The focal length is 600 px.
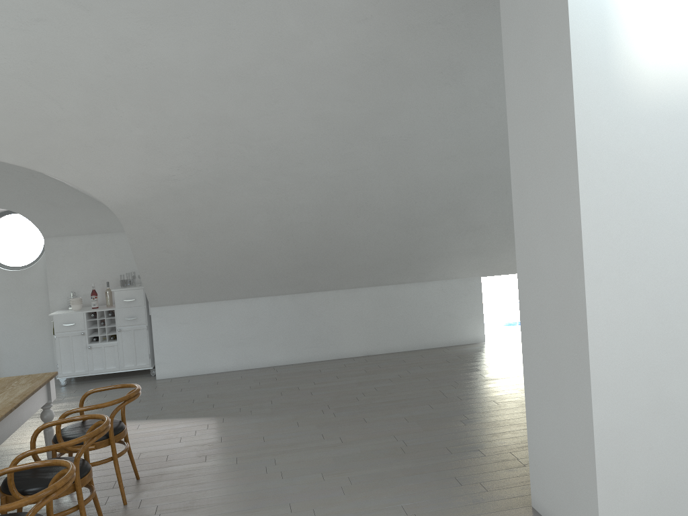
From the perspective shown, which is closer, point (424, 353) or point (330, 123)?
point (330, 123)

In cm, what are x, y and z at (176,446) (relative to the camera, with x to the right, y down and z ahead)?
(-142, 175, 506)

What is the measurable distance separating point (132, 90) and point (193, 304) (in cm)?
345

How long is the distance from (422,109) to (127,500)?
12.8 feet

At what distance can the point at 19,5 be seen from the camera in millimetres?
3980

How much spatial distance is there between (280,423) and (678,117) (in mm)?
4059

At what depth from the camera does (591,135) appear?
2.86 m

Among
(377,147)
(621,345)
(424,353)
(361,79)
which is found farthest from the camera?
(424,353)

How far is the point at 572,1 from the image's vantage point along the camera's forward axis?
283 cm

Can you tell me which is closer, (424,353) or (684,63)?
(684,63)

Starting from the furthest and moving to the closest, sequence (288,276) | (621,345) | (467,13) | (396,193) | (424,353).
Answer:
(424,353)
(288,276)
(396,193)
(467,13)
(621,345)

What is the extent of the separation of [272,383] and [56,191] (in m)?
3.54

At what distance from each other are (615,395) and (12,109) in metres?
4.65

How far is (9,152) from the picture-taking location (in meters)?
5.00

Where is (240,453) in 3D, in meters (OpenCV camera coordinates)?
(-0.83, 1.72, 4.80)

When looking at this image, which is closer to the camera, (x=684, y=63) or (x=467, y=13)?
(x=684, y=63)

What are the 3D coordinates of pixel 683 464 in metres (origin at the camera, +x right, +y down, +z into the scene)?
(1.70, 1.13, 2.99)

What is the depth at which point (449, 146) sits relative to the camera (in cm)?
586

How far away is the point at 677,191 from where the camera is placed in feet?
9.69

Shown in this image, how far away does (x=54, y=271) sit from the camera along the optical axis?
310 inches

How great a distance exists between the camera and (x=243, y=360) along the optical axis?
7.63 m

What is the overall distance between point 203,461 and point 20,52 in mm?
3340

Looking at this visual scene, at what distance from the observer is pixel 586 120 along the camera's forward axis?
9.38 ft
